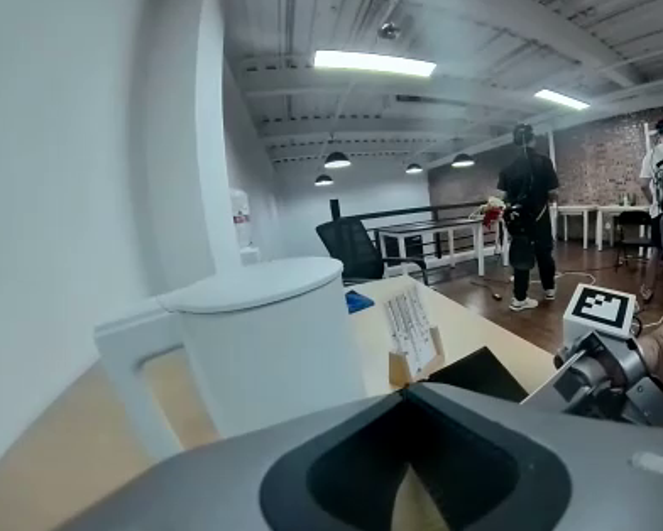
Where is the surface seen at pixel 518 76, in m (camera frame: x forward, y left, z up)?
(2.656, -2.688, 2.977)

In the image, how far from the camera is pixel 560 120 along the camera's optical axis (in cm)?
315.3

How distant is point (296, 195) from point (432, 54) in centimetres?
344.2

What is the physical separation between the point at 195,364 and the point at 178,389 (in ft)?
1.23

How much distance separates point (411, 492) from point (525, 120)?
19.506 ft

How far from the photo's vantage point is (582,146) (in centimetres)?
291.3

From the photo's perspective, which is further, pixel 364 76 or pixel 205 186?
pixel 364 76

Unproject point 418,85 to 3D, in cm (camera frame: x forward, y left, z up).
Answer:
(303.4, -111.7, 260.4)

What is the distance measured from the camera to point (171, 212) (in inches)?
41.71

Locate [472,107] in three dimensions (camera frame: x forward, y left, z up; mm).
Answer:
(3581, -2353, 2851)

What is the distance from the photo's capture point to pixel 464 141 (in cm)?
450.7

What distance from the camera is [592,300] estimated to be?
0.17m

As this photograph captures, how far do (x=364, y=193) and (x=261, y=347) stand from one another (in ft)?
16.80

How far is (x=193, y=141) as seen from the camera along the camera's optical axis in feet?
3.38

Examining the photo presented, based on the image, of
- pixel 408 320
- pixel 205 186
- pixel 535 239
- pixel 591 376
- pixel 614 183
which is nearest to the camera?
pixel 591 376

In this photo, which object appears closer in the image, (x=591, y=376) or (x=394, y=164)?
(x=591, y=376)

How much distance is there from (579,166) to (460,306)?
5.22m

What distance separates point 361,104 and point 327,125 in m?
0.89

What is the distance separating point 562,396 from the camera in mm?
134

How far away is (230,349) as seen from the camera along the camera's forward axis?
15.5 cm

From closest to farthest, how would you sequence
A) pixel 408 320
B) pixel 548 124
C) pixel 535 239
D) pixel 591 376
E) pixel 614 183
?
pixel 591 376
pixel 408 320
pixel 535 239
pixel 614 183
pixel 548 124

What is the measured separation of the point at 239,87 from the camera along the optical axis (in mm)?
2774

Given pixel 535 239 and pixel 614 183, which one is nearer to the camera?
pixel 535 239
